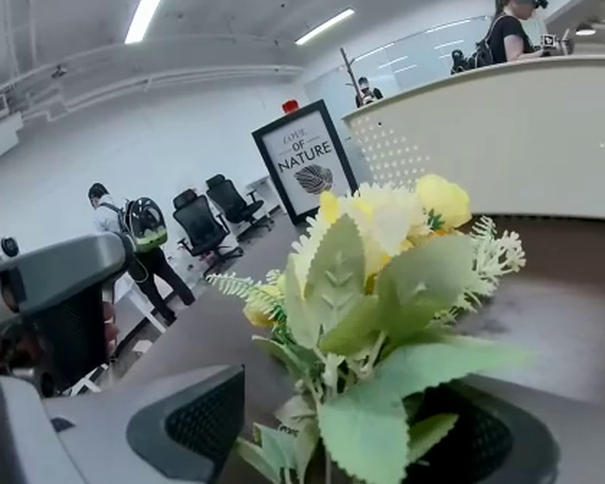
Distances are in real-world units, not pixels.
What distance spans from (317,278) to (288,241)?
1.045ft

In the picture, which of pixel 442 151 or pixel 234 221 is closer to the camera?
pixel 442 151

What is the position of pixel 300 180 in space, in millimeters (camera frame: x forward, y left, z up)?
(439, 6, 124)

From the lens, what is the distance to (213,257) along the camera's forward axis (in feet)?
10.937

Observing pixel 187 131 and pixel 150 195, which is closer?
pixel 150 195

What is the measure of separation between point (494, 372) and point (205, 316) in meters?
0.327

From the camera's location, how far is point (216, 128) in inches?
148.30

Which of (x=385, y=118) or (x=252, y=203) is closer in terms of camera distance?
(x=385, y=118)

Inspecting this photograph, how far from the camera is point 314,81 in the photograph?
4850 millimetres

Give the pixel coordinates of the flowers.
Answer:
(375, 261)

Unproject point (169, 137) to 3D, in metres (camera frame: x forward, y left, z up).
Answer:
(3.199, 2.172, 1.705)

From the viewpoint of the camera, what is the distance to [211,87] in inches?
144.23

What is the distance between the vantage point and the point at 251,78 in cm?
427.6

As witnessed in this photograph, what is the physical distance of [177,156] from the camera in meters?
3.290

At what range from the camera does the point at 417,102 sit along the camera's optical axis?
0.173 m

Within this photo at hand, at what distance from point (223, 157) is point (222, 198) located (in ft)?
2.780

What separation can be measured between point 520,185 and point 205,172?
4.089 metres

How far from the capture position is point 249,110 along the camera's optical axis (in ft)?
13.930
